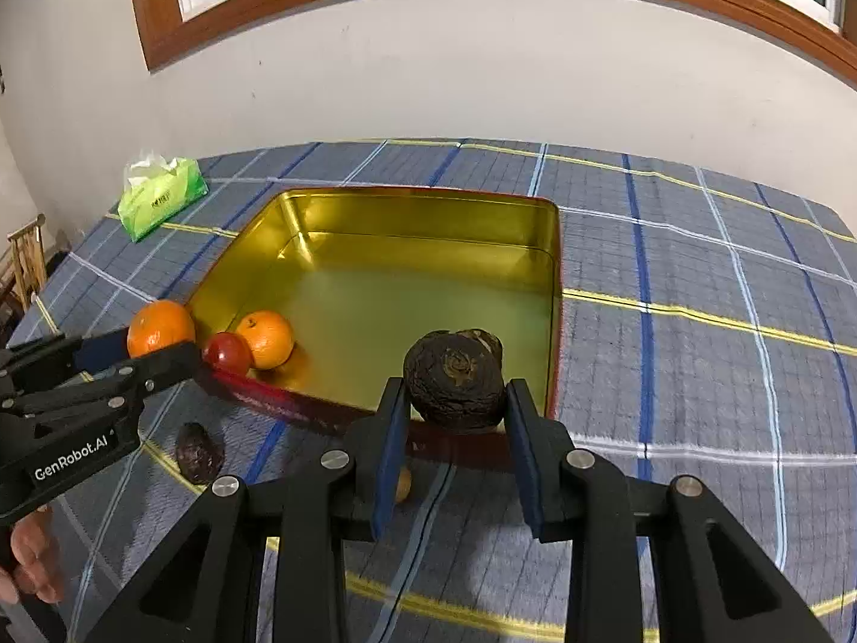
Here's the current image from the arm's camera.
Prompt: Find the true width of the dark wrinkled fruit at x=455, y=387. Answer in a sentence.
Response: The estimated width of the dark wrinkled fruit at x=455, y=387 is 1.2 in.

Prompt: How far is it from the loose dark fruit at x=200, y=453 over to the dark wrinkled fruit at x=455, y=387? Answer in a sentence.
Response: distance from the loose dark fruit at x=200, y=453 to the dark wrinkled fruit at x=455, y=387 is roughly 6.5 in

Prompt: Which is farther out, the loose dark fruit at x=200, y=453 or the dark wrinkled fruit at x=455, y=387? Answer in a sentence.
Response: Of the loose dark fruit at x=200, y=453 and the dark wrinkled fruit at x=455, y=387, the more remote from the camera is the loose dark fruit.

